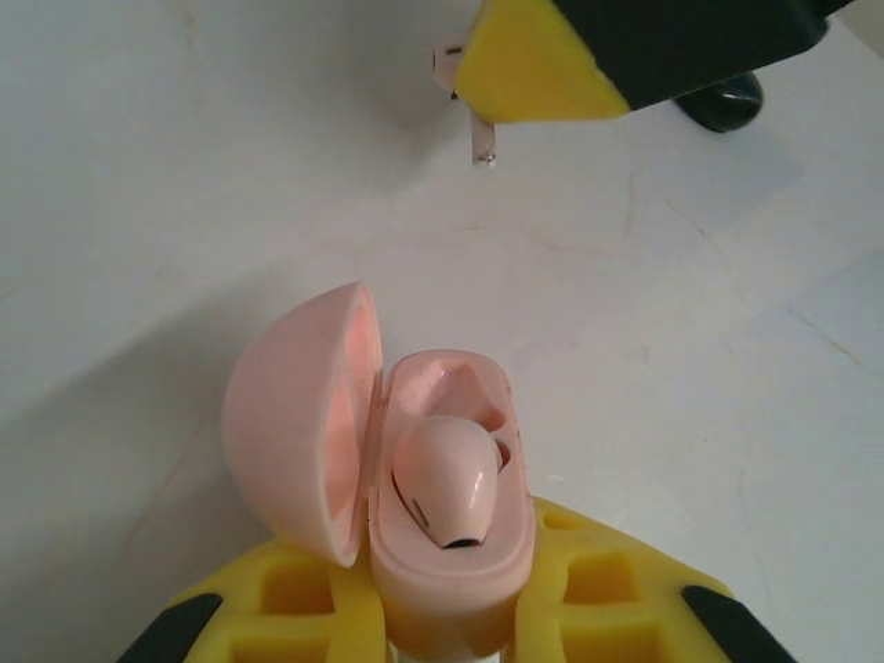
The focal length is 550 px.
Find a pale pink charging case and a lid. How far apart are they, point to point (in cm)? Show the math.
Pale pink charging case: pixel (314, 421), depth ≈ 5.9 cm
Lid: pixel (301, 386), depth ≈ 6.3 cm
Offset in the image plane ≈ 0.4 cm
Depth offset = 6.3 − 5.9 = 0.4 cm
Total distance = √(offset in the image plane² + depth offset²) = √(0.4² + 0.4²) = 0.6 cm
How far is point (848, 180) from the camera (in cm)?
31.0
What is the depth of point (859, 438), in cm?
19.4
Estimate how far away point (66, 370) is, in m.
0.096
